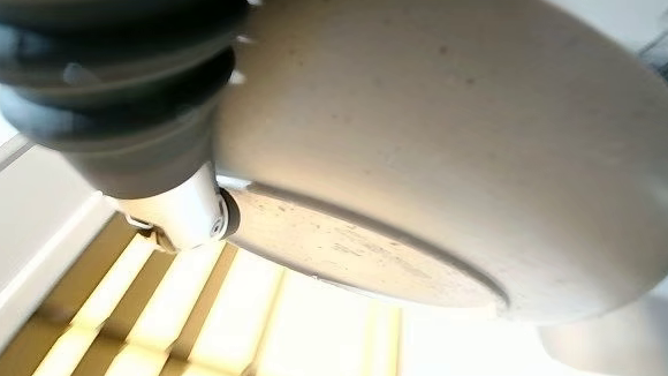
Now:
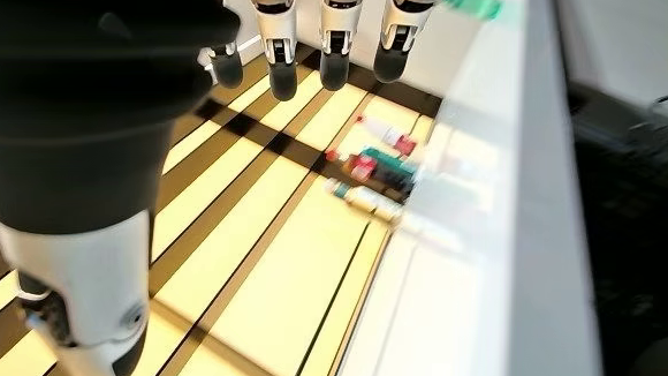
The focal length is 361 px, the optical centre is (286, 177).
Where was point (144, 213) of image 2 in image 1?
on the gripper
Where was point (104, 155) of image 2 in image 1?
on the gripper
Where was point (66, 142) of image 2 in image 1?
on the gripper
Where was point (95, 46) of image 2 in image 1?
on the gripper
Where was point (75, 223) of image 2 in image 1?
on the gripper
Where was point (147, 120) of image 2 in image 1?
on the gripper
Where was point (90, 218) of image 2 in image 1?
on the gripper
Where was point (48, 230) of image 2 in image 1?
on the gripper
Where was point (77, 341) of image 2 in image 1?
on the gripper
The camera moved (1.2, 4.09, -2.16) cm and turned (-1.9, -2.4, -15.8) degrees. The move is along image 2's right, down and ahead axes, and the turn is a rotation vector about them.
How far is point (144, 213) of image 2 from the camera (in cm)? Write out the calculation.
Same point in image 1: it moves with the camera, so can't triangulate
Depth: about 7.0 cm
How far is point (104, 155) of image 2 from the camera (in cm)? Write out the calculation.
Same point in image 1: it moves with the camera, so can't triangulate
Depth: about 5.8 cm
